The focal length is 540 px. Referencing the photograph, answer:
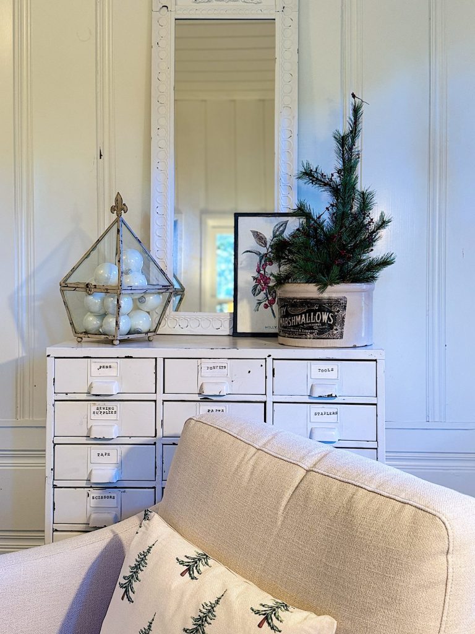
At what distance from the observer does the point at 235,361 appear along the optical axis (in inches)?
59.1

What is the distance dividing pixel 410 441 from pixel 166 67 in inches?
63.0

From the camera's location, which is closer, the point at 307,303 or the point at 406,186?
the point at 307,303

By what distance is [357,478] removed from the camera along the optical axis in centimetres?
80

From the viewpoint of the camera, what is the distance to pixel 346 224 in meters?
1.57

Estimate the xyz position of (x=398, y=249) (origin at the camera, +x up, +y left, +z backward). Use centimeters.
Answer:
(24, -58, -194)

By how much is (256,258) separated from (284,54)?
72 cm

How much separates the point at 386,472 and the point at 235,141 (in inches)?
55.3

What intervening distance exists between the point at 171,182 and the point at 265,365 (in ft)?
2.62

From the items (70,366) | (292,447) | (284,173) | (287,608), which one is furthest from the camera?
(284,173)

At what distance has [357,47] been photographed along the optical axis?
1.93m

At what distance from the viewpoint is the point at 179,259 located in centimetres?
191

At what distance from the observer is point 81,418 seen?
4.92ft

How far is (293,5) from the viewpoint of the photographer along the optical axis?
188cm

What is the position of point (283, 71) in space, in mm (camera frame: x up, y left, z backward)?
(858, -161, -1880)

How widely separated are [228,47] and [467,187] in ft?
3.21

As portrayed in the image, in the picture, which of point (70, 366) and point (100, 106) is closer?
point (70, 366)

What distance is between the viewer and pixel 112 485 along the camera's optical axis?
4.92ft

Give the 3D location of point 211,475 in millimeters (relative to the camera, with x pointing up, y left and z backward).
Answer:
(-291, 47, -984)

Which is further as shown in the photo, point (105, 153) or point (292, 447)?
point (105, 153)

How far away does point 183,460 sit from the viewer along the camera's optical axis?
107 centimetres

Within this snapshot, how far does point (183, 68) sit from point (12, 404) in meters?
1.37

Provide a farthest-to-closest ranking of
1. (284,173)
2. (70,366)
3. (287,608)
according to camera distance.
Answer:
(284,173), (70,366), (287,608)
